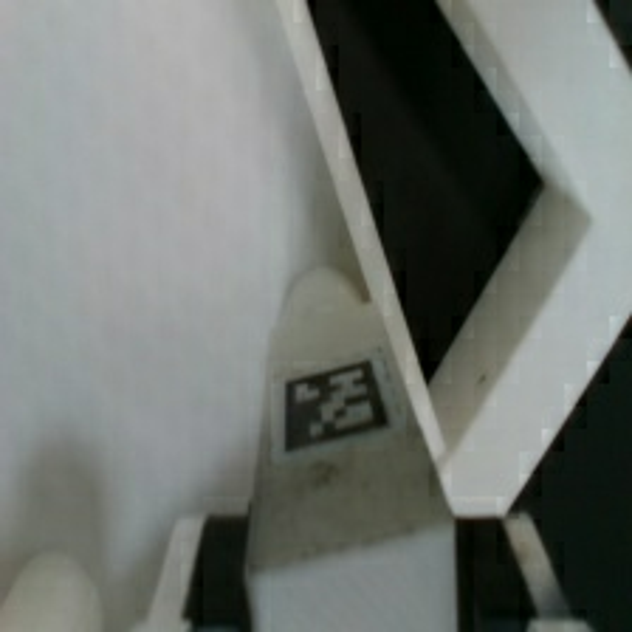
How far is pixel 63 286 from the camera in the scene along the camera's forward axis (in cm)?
15.1

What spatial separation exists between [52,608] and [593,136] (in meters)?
0.19

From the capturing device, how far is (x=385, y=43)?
0.440 ft

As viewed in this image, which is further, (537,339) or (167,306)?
(167,306)

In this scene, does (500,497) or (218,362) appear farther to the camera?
(218,362)

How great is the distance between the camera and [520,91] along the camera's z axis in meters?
0.11

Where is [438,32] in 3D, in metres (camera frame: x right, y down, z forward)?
(0.035, -0.047, 0.134)

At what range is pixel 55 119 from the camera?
0.462 feet

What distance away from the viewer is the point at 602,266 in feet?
0.39

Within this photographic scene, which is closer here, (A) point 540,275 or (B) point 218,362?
(A) point 540,275

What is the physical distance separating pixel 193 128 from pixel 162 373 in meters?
0.05

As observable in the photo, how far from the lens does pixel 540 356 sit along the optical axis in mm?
125

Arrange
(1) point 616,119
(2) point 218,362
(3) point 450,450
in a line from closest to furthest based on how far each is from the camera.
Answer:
(1) point 616,119 → (3) point 450,450 → (2) point 218,362

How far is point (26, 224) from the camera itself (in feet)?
0.48

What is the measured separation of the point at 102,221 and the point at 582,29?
0.467 ft

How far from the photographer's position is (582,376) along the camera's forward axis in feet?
0.41

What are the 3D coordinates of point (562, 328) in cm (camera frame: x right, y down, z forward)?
(6.7, 0.3, 12.4)

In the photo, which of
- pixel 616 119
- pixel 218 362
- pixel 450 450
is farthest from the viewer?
pixel 218 362

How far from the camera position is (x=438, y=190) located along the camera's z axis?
0.465 feet

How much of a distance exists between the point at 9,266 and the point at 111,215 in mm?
36

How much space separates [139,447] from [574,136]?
0.487ft

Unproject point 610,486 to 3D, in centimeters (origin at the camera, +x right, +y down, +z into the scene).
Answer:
(10.7, 3.6, 16.4)
